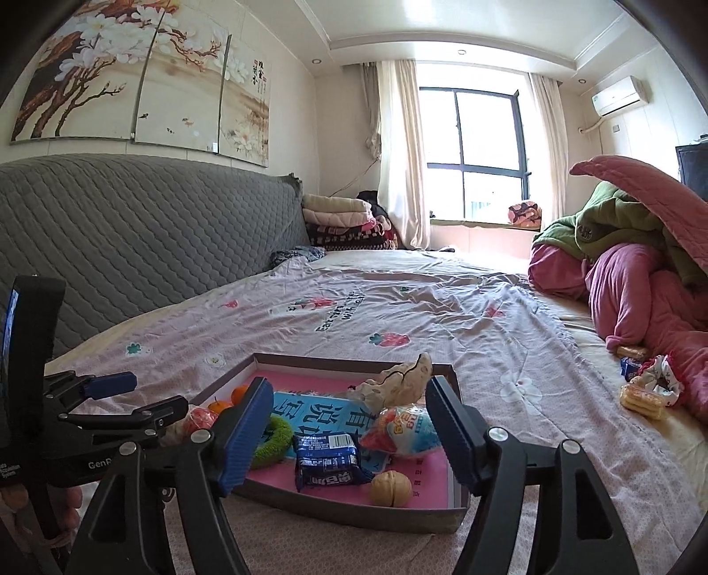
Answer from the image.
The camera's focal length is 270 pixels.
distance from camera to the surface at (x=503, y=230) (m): 2.50
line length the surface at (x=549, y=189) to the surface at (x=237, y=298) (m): 3.00
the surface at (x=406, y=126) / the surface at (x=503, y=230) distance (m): 1.50
